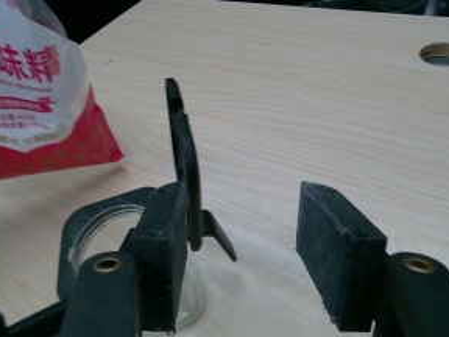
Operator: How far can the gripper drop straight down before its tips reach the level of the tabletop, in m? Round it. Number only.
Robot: 0.16
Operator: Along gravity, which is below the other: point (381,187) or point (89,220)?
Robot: point (381,187)
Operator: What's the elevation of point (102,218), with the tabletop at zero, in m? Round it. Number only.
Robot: 0.08
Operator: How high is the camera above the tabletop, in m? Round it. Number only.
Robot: 0.25
